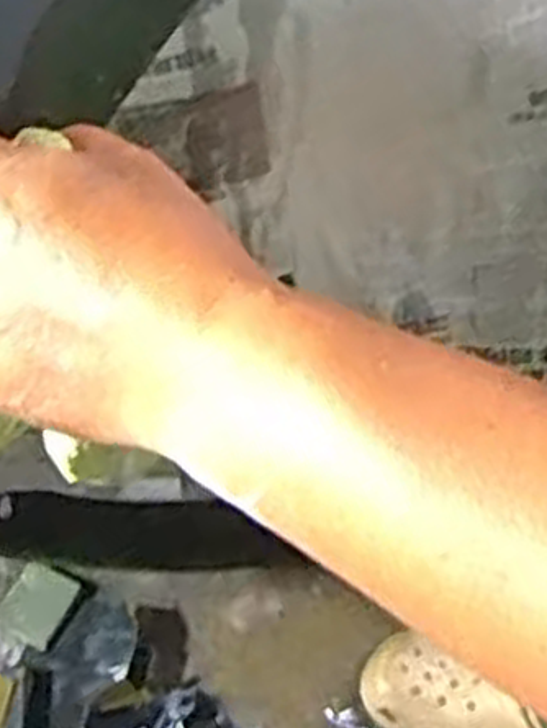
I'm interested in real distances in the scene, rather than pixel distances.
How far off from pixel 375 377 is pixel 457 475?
3.4 cm

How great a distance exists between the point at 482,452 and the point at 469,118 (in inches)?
19.80

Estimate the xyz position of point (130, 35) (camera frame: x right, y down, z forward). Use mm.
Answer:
(-52, -120, 445)

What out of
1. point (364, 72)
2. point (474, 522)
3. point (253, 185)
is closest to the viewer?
point (474, 522)

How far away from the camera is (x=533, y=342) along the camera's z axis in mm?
910

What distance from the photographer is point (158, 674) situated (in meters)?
1.130

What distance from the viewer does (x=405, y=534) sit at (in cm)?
29.0

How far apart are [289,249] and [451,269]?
115 millimetres

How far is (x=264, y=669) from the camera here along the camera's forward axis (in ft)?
3.844

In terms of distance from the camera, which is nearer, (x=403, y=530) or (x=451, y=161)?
(x=403, y=530)

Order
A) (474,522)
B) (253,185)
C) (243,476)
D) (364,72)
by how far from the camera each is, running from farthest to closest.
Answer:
1. (253,185)
2. (364,72)
3. (243,476)
4. (474,522)

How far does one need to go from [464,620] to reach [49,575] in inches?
37.63

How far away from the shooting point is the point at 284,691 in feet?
3.828

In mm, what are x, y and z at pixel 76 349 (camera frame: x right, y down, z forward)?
(-57, -4, 347)

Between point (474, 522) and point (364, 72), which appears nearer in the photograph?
point (474, 522)

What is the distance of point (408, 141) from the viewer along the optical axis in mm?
761

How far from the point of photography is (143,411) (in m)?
0.341

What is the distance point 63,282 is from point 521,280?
573 mm

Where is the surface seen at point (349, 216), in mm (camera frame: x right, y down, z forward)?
(49, -97, 816)

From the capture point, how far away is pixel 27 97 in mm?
425

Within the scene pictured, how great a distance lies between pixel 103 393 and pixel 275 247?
50.0 centimetres

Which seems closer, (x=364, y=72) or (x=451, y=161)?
(x=364, y=72)

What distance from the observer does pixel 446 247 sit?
848 mm
